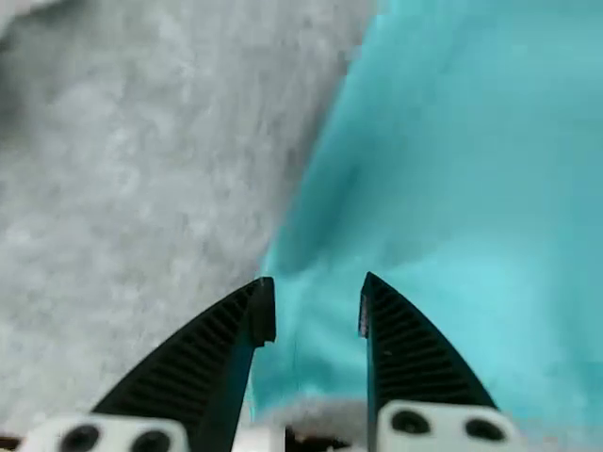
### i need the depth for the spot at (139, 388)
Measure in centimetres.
9

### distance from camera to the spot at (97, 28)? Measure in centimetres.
9

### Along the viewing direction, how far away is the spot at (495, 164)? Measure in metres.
0.12

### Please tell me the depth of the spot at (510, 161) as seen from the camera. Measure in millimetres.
115

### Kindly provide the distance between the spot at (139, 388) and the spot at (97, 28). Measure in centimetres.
8

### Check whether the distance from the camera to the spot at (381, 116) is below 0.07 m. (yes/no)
no

